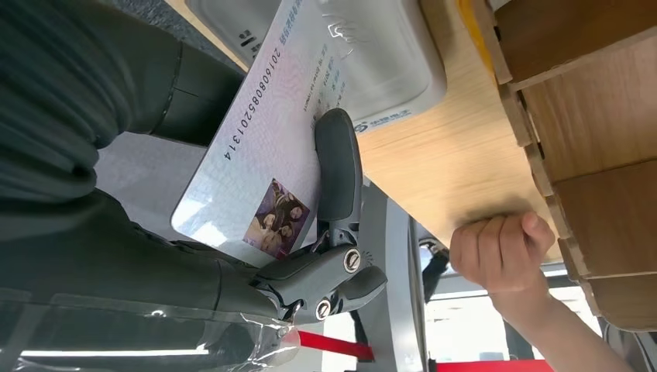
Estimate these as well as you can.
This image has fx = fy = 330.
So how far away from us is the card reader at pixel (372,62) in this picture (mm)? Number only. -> 164
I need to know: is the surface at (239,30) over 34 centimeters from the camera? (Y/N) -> N
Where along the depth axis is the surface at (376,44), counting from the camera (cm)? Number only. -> 15.5
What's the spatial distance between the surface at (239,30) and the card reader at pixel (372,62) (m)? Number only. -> 0.066
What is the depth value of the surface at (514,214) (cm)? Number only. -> 36.8
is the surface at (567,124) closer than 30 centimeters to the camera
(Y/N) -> Y
